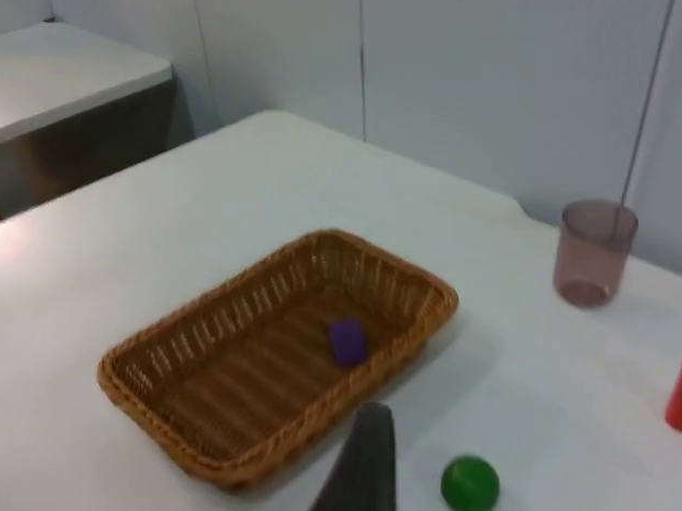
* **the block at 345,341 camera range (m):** 0.624
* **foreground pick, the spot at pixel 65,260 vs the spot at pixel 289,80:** spot at pixel 65,260
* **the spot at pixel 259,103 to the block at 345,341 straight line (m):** 0.689
